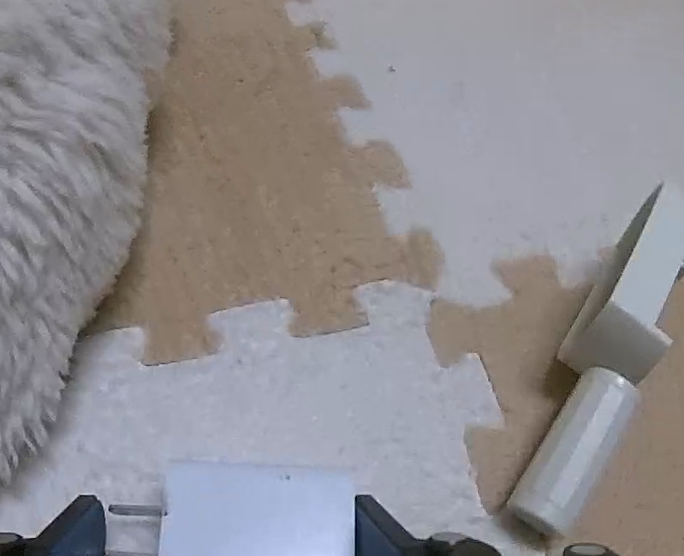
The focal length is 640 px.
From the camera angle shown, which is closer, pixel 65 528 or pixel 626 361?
pixel 65 528

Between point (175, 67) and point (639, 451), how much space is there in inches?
9.47

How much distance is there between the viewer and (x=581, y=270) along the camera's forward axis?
0.22 m

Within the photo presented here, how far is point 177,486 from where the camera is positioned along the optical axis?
0.14m

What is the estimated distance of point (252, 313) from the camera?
198 millimetres

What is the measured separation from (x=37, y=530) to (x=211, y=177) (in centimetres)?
13.8

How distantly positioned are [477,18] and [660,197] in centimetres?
18.6

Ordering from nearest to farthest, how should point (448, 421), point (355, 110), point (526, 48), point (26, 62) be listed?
point (26, 62), point (448, 421), point (355, 110), point (526, 48)

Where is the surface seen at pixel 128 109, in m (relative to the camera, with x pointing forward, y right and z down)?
(0.173, -0.060, -0.050)

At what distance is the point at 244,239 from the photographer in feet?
0.70

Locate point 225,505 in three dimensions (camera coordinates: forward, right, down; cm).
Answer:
(13.9, -2.6, 5.2)

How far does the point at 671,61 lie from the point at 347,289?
0.842ft

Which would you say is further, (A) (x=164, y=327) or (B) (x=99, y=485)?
(A) (x=164, y=327)

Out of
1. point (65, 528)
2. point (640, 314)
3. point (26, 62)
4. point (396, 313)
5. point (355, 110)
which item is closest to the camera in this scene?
point (65, 528)

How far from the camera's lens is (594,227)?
233 millimetres

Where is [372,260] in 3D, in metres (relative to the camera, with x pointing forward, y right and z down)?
(0.213, 0.010, -0.006)

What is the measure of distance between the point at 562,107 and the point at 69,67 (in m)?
0.21

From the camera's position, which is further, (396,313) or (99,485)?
(396,313)

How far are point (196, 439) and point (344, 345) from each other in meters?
0.05

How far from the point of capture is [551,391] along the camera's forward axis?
0.19 meters

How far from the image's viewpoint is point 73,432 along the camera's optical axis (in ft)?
0.55

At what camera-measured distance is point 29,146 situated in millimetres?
135

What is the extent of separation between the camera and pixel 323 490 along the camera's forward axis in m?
0.14
